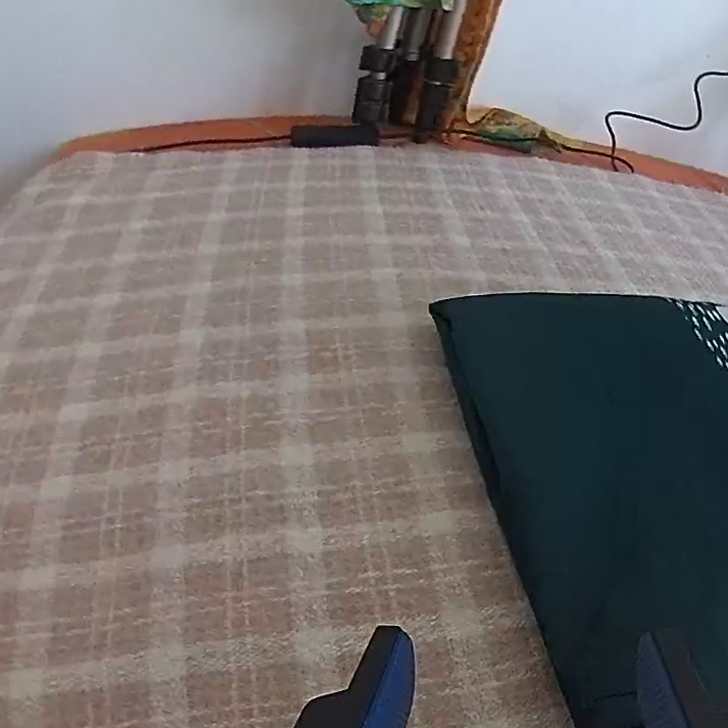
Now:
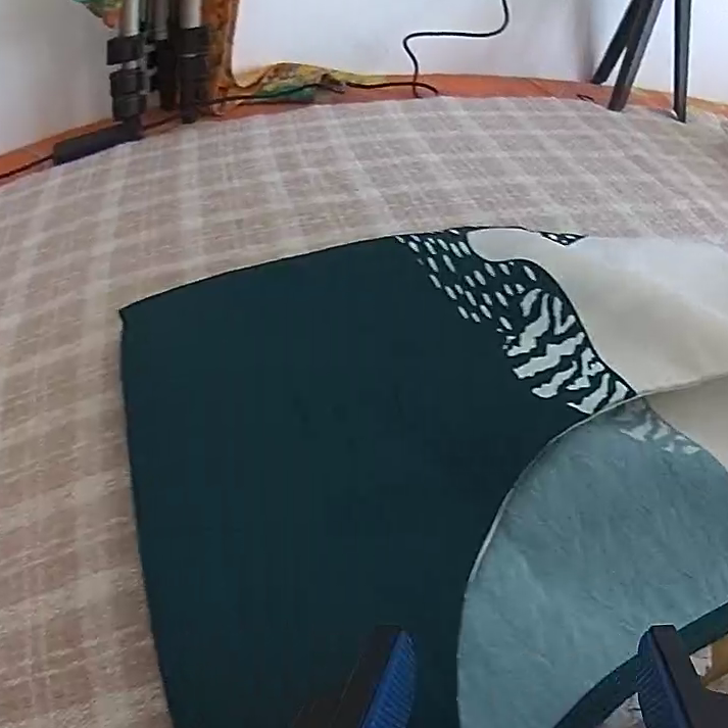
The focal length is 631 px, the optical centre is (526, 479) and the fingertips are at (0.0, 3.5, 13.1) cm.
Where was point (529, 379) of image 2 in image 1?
out of view
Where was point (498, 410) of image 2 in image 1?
out of view
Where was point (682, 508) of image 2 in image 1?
out of view
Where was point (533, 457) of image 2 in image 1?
out of view
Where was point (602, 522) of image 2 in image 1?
out of view
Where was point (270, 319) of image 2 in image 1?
[579, 342]
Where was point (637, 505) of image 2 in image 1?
out of view
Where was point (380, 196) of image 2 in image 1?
[614, 258]
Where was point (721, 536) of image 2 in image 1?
out of view
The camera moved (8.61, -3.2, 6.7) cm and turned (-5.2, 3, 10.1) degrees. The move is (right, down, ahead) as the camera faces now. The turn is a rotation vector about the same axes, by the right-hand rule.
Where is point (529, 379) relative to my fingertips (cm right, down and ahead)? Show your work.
In image 1: out of view, so can't triangulate
Depth ≈ 20.2 cm
Right of the camera = (x − centre x) × depth ÷ focal length = (529 − 526) × 20.2 ÷ 631 = 0.1 cm
Down from the camera = (y − centre y) × depth ÷ focal length = (379 − 479) × 20.2 ÷ 631 = -3.2 cm
Offset = (right, down, depth) − fingertips = (0.1, -3.2, 20.2) − (0.0, 3.5, 13.1) = (0.1, -6.7, 7.1) cm
Between the fingers? no
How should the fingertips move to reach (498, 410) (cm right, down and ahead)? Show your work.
In image 1: out of view, so can't triangulate
Depth ≈ 19.5 cm
Right of the camera = (x − centre x) × depth ÷ focal length = (498 − 526) × 19.5 ÷ 631 = -0.9 cm
Down from the camera = (y − centre y) × depth ÷ focal length = (410 − 479) × 19.5 ÷ 631 = -2.1 cm
Offset = (right, down, depth) − fingertips = (-0.9, -2.1, 19.5) − (0.0, 3.5, 13.1) = (-0.9, -5.6, 6.4) cm
Between the fingers? no
